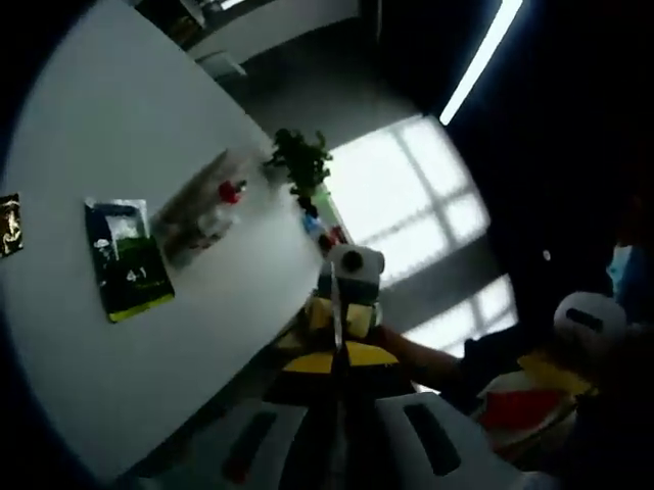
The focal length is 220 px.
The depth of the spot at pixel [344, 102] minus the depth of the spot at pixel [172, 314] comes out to two hundred twenty-three centimetres.
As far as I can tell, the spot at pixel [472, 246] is two hundred thirty-seven centimetres from the camera.
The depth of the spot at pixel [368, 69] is two hundred forty centimetres.
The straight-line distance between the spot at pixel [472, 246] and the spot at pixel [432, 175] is one hundred five centimetres.
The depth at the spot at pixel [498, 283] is two hundred thirty-two centimetres.
